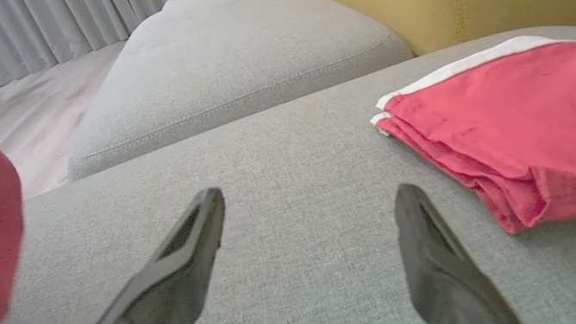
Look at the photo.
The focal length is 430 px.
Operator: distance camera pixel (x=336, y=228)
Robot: about 23.6 centimetres
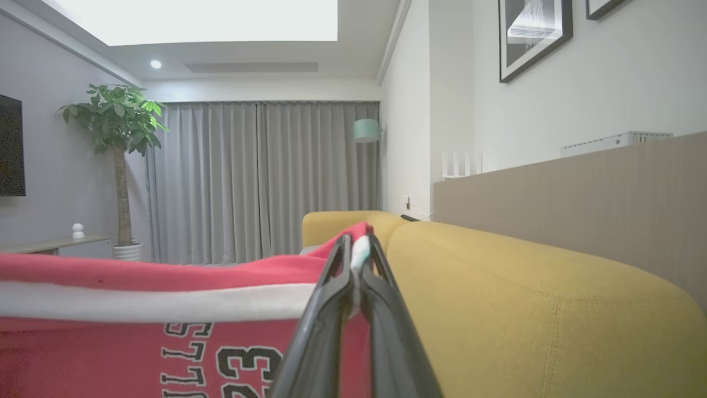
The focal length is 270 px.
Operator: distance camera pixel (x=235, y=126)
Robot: about 340.5 centimetres
